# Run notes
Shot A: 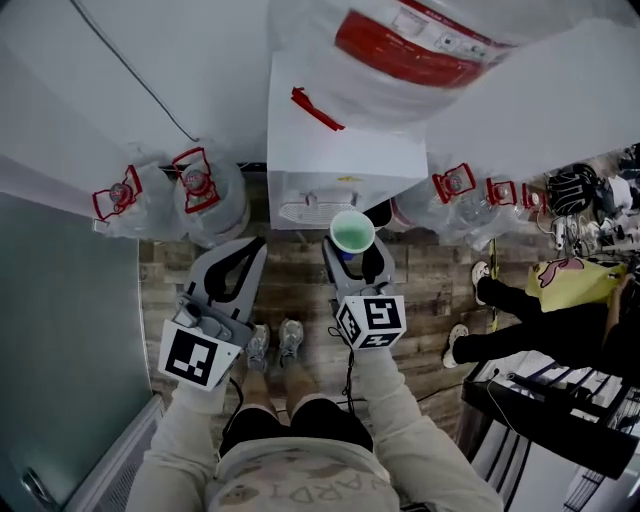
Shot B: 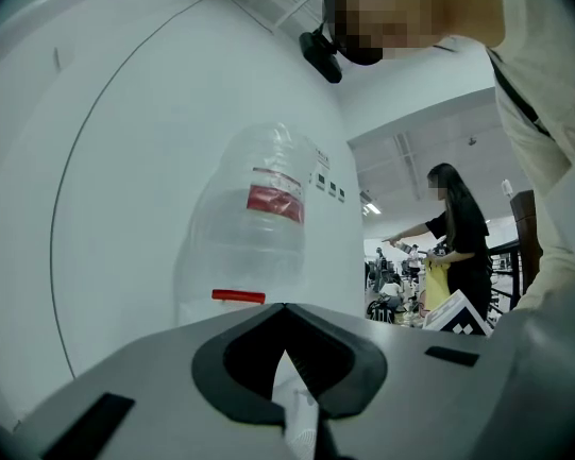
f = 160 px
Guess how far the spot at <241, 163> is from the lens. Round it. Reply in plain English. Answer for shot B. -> 35 cm or so.
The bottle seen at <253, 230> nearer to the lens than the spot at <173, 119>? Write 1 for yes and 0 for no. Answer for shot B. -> 1
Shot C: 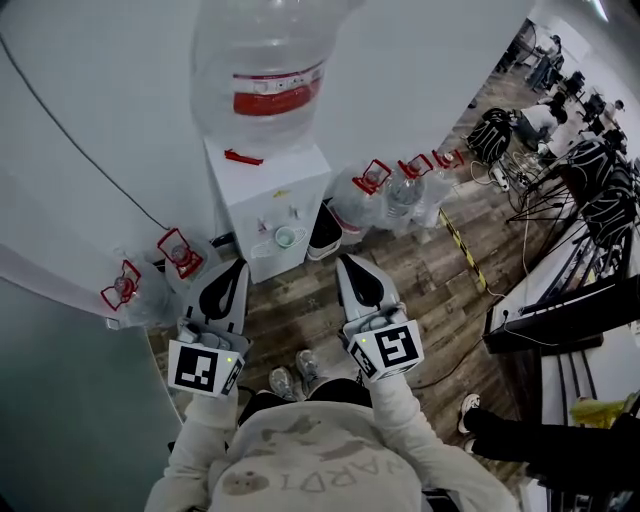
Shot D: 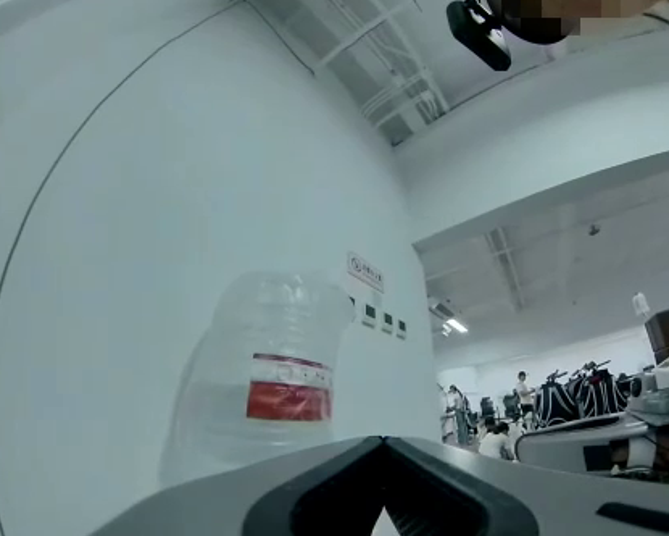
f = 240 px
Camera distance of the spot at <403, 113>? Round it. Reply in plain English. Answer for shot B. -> I'd estimate 107 cm.
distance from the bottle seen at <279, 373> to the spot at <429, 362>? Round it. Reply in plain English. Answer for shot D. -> approx 123 cm
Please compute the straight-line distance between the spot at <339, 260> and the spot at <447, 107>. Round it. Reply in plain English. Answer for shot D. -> Roughly 199 cm in a straight line.
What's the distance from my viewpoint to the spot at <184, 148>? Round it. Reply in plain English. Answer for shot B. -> Close to 41 cm.
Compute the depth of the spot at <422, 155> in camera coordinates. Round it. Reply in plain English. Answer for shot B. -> Approximately 292 cm.
